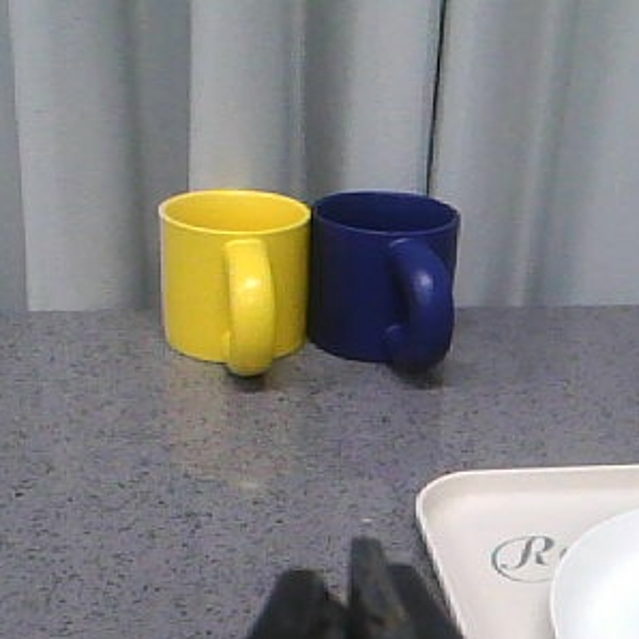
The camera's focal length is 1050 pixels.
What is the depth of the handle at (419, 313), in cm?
60.0
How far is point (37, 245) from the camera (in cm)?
66.4
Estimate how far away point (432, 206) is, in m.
0.654
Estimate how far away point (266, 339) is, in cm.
57.3
